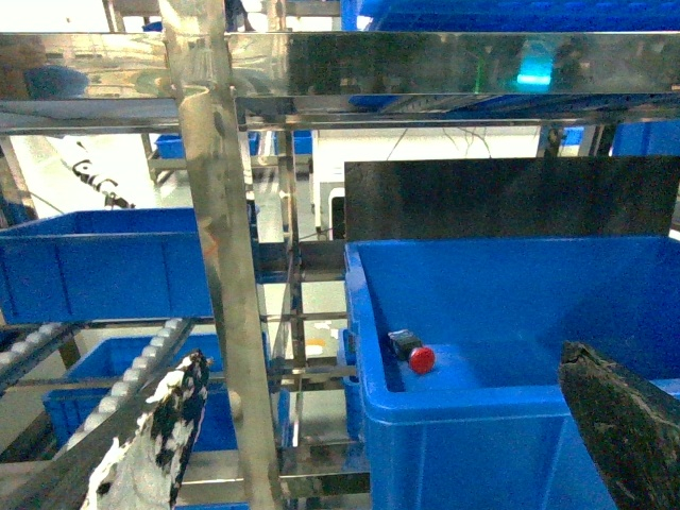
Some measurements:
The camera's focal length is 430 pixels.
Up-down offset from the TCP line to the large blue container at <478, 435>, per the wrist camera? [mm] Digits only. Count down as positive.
178
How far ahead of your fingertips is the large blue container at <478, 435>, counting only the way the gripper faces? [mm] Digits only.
113
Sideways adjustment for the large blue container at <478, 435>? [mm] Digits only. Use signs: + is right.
81
